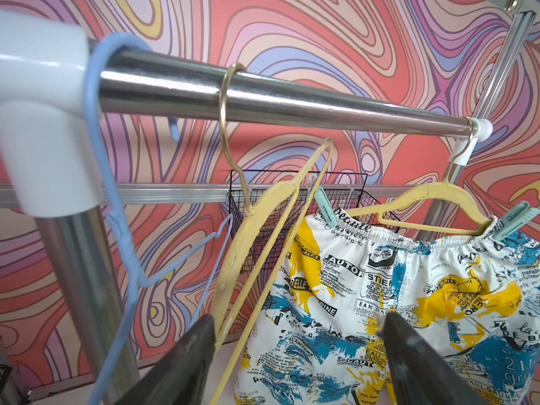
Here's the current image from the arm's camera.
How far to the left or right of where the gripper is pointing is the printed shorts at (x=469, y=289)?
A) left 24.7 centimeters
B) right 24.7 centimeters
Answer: B
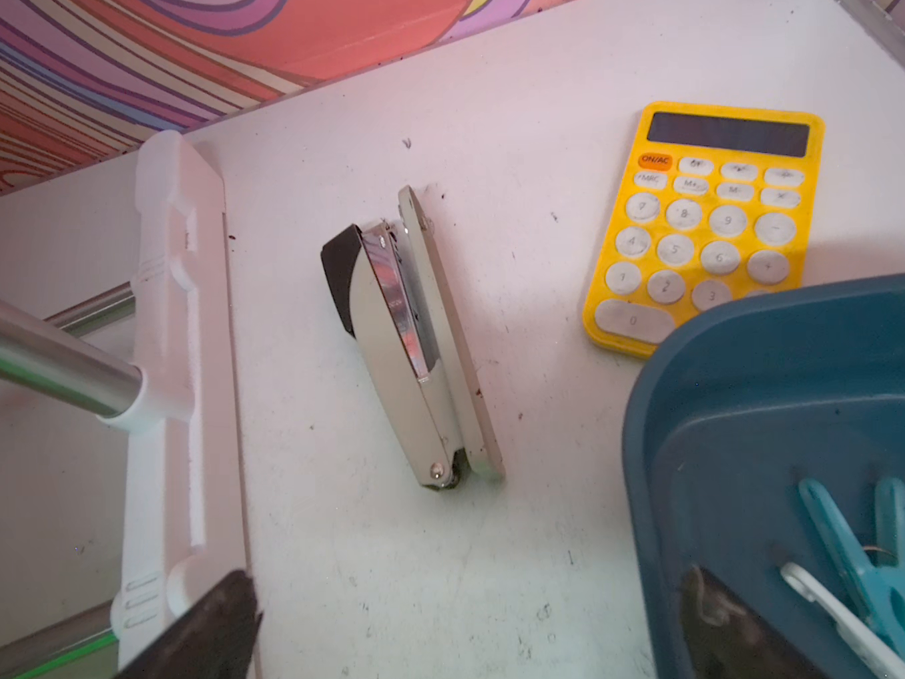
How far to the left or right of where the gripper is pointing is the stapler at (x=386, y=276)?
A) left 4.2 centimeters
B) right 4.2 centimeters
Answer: A
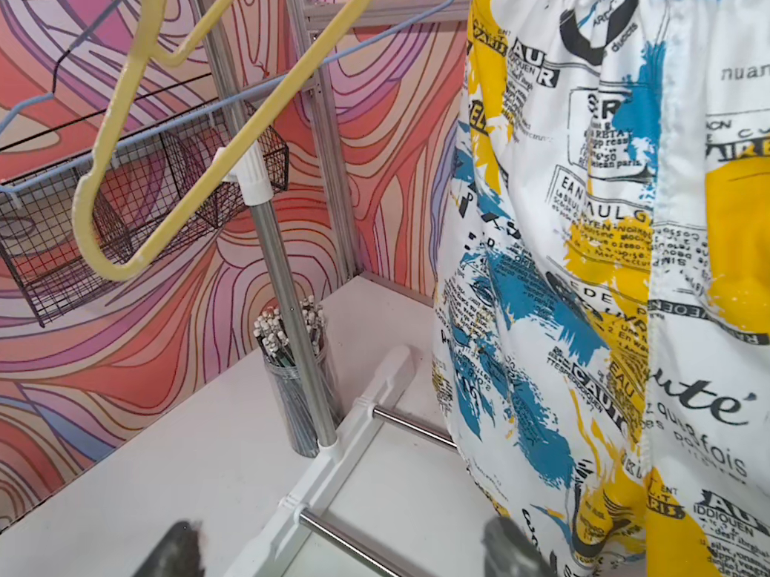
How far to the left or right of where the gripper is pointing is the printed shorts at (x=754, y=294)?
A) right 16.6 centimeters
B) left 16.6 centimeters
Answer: A
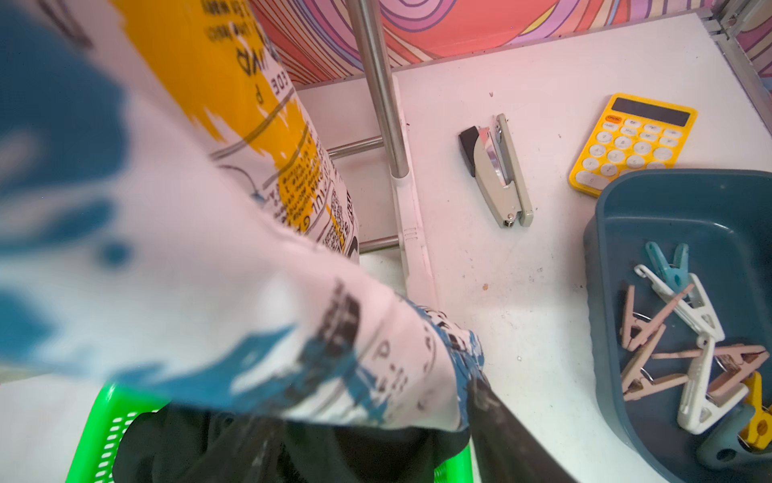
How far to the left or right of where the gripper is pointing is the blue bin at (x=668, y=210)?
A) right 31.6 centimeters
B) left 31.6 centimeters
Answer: A
